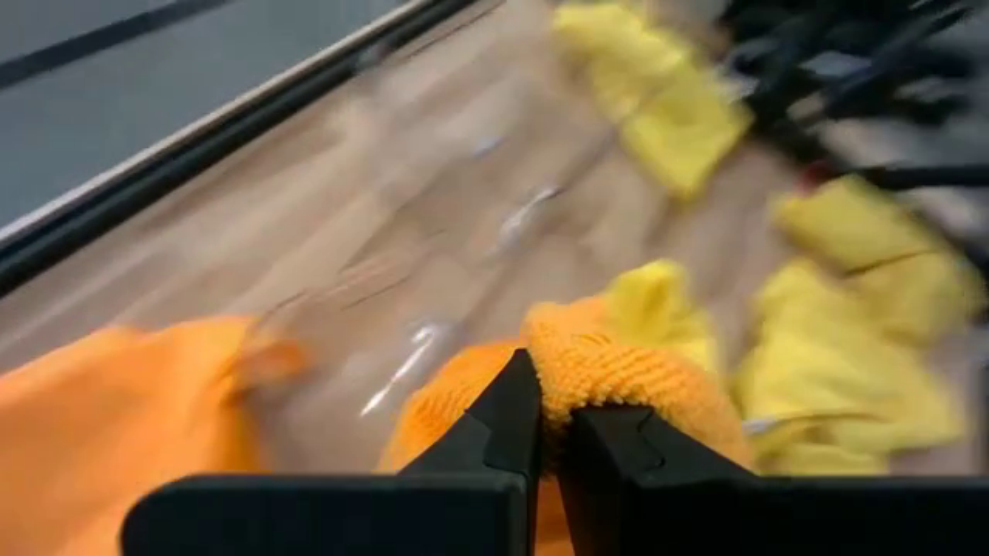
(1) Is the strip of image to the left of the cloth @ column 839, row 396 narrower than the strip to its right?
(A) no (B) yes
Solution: A
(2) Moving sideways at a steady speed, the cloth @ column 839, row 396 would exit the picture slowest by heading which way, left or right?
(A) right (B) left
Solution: B
